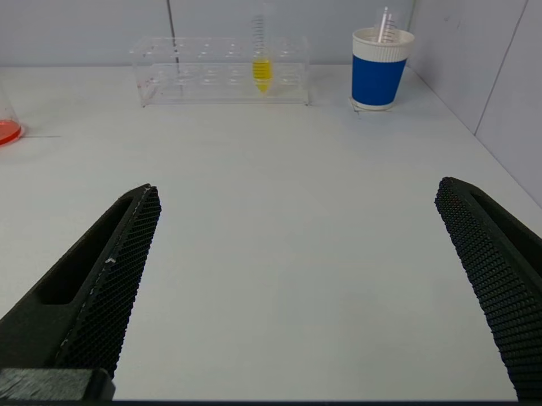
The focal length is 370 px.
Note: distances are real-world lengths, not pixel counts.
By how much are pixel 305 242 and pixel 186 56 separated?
0.488 metres

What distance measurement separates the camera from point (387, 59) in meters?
0.450

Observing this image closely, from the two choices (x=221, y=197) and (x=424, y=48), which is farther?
(x=424, y=48)

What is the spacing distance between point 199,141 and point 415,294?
29.1 centimetres

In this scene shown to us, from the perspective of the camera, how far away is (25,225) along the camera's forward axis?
1.048 feet

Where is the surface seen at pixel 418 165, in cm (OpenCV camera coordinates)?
(15.9, -4.0, 39.7)

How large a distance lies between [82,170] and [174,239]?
161 mm

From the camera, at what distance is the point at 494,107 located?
40.9 centimetres

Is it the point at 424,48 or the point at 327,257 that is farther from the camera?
the point at 424,48

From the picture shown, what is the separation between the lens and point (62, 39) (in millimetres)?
633

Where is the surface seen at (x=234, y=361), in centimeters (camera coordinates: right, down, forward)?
(-2.2, 9.7, 22.2)

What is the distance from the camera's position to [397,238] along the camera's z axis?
1.008 feet

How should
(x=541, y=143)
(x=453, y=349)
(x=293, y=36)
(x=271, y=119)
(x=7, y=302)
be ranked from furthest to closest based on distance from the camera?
(x=293, y=36) → (x=271, y=119) → (x=541, y=143) → (x=7, y=302) → (x=453, y=349)

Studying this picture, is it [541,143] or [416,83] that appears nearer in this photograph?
[541,143]

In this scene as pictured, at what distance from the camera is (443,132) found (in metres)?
0.458

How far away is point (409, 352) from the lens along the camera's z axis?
22.7 cm

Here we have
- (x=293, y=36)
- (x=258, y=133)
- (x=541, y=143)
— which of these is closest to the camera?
(x=541, y=143)

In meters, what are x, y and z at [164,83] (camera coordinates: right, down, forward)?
(-0.152, -0.169, 0.521)

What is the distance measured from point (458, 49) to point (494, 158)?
17.0 cm

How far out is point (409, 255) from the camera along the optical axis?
29.2 cm

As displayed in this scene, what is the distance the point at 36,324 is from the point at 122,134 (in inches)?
16.52

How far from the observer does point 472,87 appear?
452mm

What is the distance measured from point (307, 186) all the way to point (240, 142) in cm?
11.6
